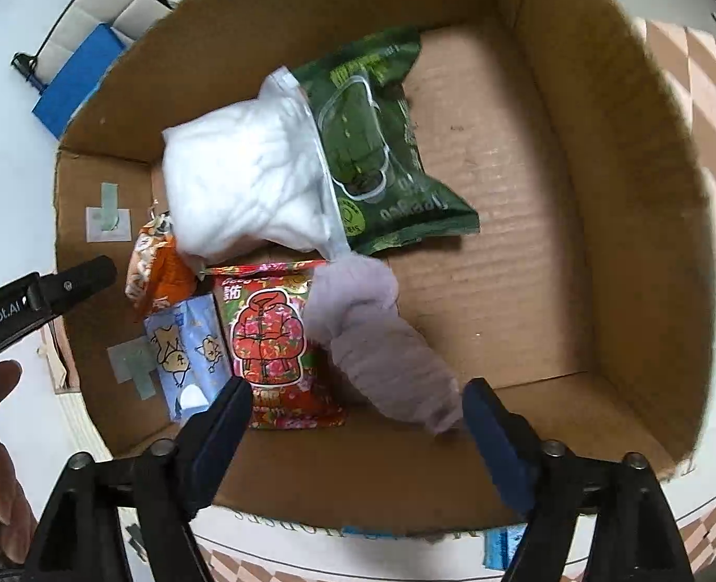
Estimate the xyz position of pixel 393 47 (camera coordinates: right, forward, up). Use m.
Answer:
(0.017, 0.121, 0.116)

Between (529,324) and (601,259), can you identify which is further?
(529,324)

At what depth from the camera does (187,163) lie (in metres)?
0.16

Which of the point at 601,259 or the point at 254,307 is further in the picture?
the point at 254,307

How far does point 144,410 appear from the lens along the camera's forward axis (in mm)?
199

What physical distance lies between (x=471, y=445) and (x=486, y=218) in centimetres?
11.7

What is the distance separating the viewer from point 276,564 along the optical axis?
10.60 inches

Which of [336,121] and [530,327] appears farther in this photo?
[530,327]

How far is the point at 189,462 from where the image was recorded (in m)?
0.06

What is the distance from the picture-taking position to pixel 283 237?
0.17 metres

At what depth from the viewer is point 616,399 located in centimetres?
11.1

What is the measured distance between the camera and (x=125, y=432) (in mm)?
177

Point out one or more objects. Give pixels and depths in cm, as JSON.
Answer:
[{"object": "cardboard box", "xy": [619, 202], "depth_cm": 9.7}, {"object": "rolled lilac sock", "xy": [379, 343], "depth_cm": 14.7}, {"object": "orange snack bag", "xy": [155, 275], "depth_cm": 17.1}, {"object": "blue tissue pack", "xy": [186, 353], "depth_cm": 20.1}, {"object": "white pillow pack", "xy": [250, 186], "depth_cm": 15.3}, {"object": "green pack", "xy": [374, 149], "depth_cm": 13.4}]

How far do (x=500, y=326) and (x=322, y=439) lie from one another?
0.387 ft

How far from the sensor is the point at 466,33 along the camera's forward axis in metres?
0.15

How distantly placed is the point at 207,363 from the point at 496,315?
0.609ft

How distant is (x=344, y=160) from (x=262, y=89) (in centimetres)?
8.2

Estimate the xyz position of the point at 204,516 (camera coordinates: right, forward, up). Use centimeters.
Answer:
(-19.2, 29.5, -28.0)
